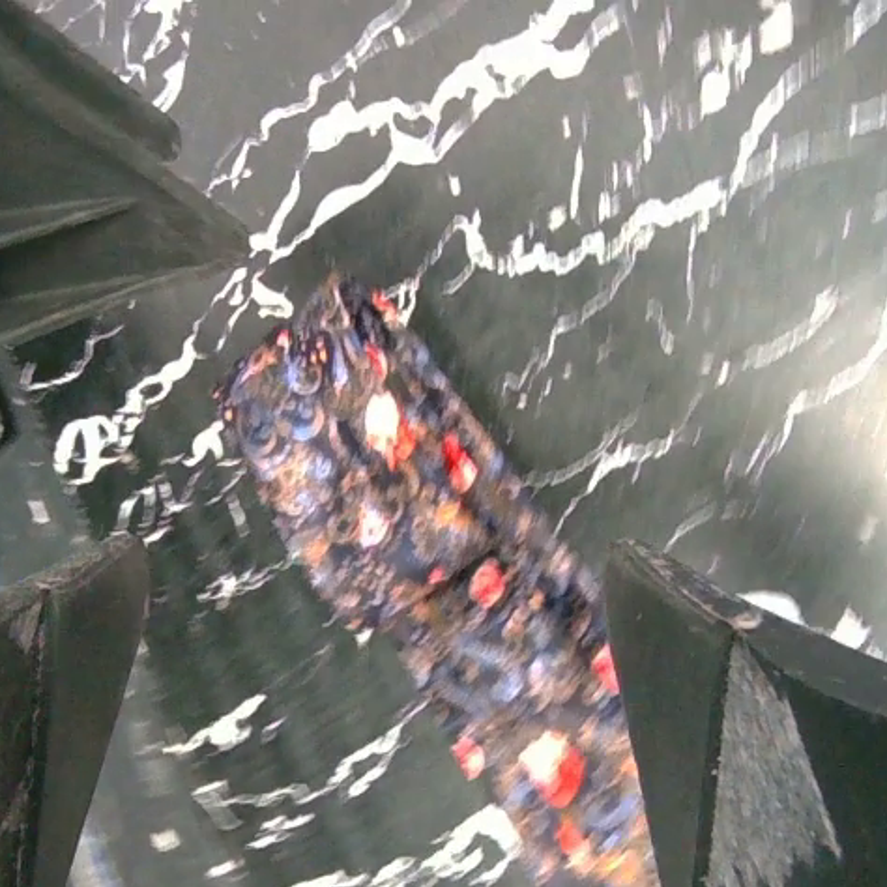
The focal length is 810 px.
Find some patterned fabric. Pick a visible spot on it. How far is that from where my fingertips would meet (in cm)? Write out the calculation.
Where the fingertips would meet: at (370, 553), depth ~ 14.9 cm
Patterned fabric: at (431, 552), depth ~ 22.7 cm
Forward = object depth - fingertip depth = 22.7 - 14.9 = 7.8 cm
Right of the fingertips ~ 1.3 cm
Down from the fingertips ~ 0.9 cm
Total distance = sqrt(forward**2 + right**2 + down**2) = sqrt(7.8**2 + 1.3**2 + 0.9**2) = 8.0 cm
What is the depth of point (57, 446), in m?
0.353
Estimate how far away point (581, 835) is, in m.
0.229
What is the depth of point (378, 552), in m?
0.228
